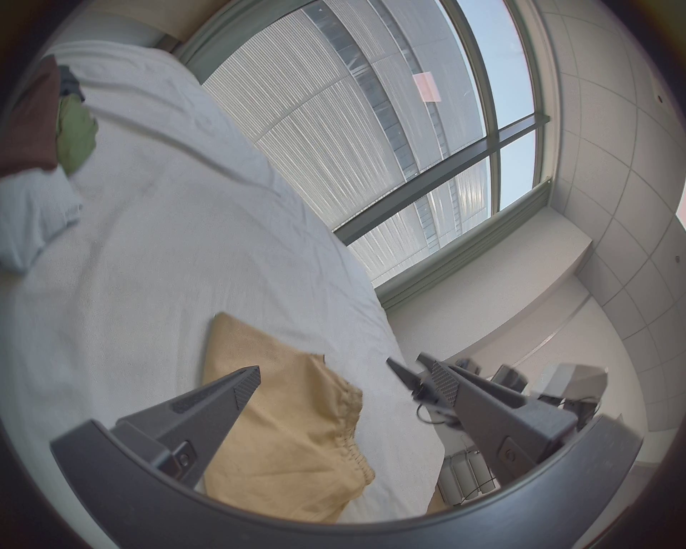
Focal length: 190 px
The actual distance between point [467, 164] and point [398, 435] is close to 173.1 cm.
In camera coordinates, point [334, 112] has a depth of 87.0 cm.
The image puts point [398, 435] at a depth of 40.5 cm.
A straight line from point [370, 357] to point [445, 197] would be 148.1 cm long.
